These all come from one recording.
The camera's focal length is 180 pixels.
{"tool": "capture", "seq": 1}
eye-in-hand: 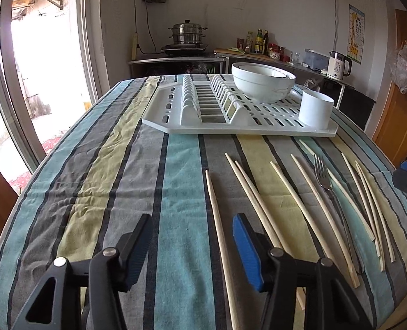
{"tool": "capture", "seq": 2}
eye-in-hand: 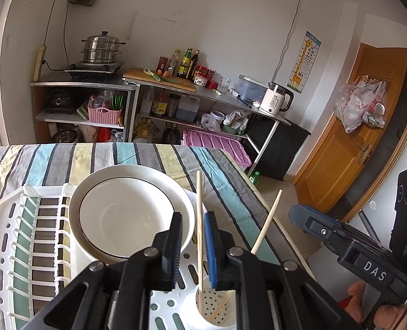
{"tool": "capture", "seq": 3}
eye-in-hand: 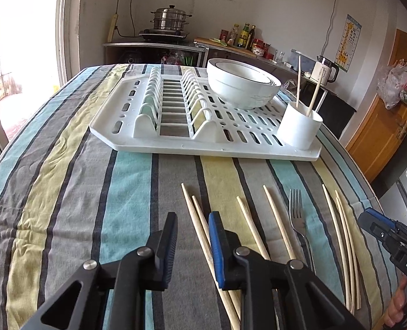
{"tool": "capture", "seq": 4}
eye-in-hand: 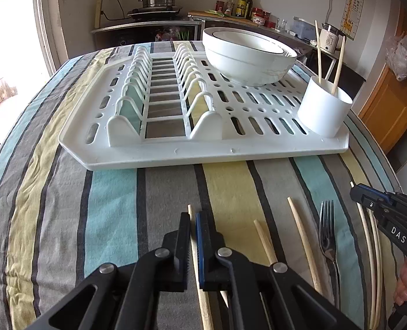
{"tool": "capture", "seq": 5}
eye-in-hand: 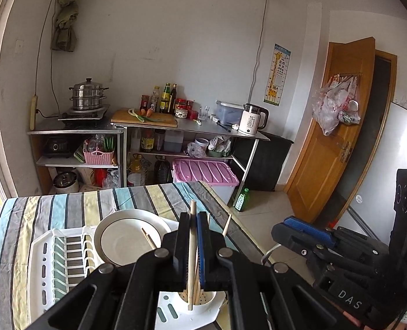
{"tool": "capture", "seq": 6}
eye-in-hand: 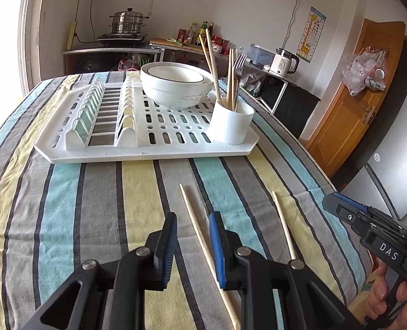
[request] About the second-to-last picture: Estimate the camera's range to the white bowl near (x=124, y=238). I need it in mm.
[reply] 312
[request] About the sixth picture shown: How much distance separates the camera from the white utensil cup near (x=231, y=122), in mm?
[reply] 276
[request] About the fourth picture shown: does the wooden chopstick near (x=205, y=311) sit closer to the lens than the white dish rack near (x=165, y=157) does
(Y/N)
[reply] Y
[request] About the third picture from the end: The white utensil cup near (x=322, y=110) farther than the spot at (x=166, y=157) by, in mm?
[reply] 32
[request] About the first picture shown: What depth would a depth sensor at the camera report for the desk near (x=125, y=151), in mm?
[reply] 233
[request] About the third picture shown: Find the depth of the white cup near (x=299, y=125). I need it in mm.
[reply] 251
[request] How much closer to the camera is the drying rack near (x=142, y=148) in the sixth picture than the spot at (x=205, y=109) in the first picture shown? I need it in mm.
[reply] 88
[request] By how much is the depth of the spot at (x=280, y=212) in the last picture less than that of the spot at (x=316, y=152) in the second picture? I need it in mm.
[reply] 1531
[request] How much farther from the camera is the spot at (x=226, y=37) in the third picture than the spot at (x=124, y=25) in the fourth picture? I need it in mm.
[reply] 492
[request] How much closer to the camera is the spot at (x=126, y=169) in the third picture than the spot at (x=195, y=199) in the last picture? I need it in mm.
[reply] 30
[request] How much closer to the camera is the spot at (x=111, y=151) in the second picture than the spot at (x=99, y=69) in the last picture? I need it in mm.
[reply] 691
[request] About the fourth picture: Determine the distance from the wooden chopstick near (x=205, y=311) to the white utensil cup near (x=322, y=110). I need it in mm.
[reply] 238
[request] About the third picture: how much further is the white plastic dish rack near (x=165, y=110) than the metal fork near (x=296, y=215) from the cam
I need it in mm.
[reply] 93
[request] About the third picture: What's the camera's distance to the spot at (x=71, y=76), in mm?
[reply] 815
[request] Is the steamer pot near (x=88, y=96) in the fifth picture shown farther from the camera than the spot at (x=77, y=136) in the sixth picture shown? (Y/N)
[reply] Y
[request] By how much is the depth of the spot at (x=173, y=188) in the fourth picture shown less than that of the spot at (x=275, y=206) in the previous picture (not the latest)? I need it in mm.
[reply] 1716
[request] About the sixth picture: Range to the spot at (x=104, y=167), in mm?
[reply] 210
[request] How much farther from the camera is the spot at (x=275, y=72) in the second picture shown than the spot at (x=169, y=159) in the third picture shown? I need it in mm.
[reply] 1227
